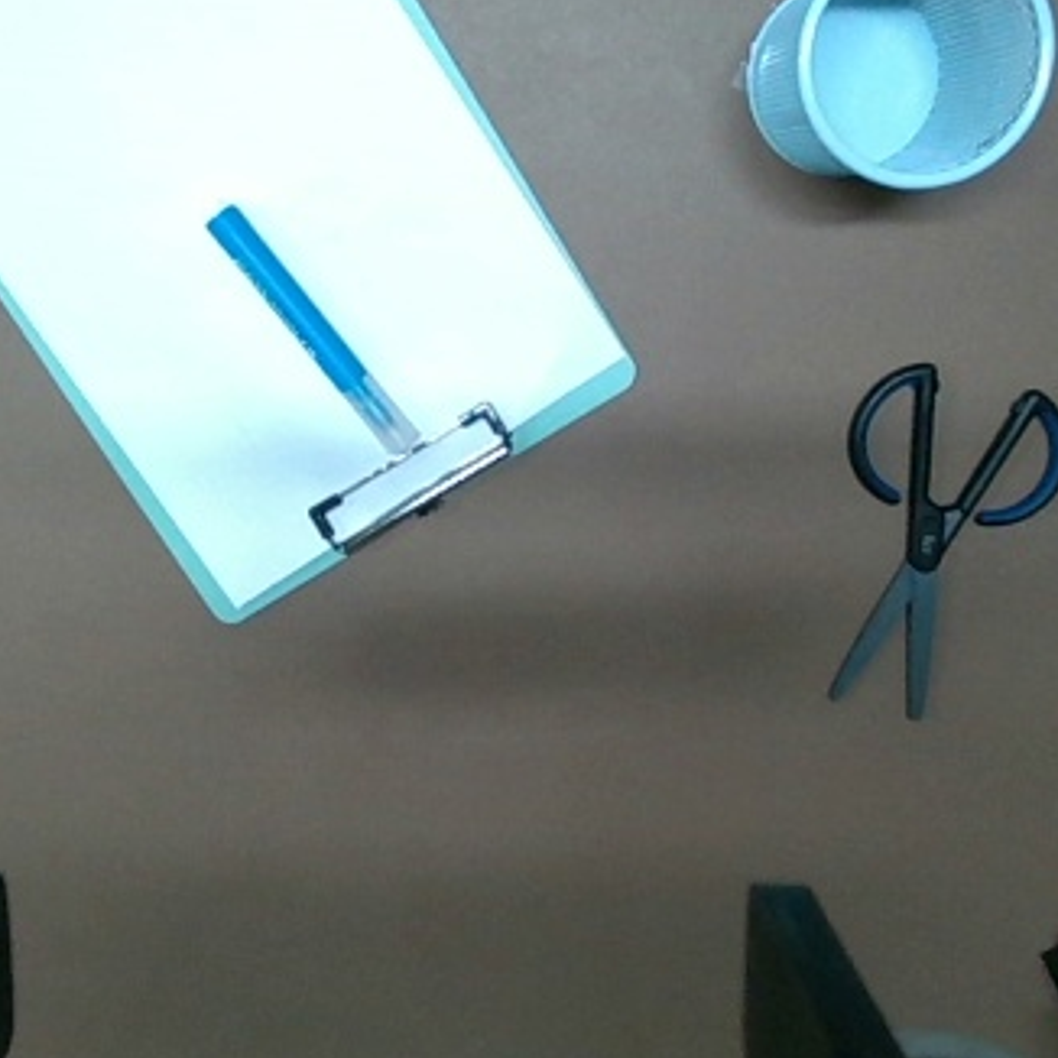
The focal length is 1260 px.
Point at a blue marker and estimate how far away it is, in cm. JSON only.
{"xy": [238, 235], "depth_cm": 53.3}
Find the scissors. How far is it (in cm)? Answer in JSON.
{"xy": [929, 520], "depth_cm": 56.2}
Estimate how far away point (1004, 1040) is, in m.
0.613
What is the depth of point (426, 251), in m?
0.544
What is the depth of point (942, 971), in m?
0.606
